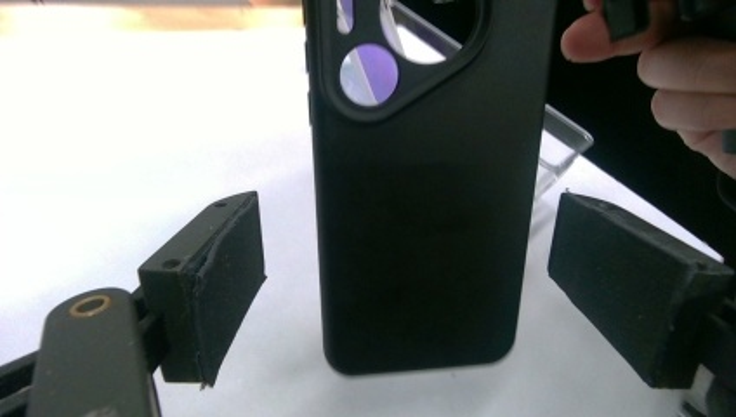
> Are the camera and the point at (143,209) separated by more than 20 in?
no
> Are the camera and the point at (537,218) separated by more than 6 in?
yes
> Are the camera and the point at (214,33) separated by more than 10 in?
yes
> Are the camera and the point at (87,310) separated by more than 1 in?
yes
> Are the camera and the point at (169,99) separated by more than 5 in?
yes
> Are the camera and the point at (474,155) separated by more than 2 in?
yes
